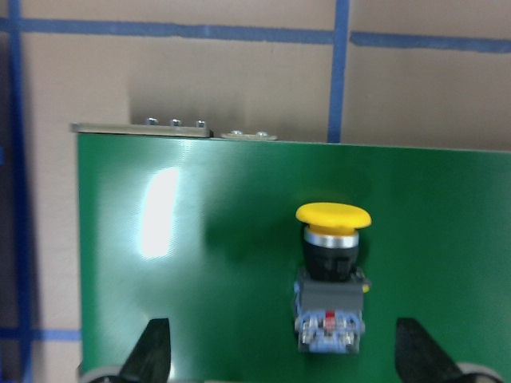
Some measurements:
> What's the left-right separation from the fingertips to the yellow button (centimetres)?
2.8 to the right
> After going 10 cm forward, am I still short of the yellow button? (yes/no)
No.
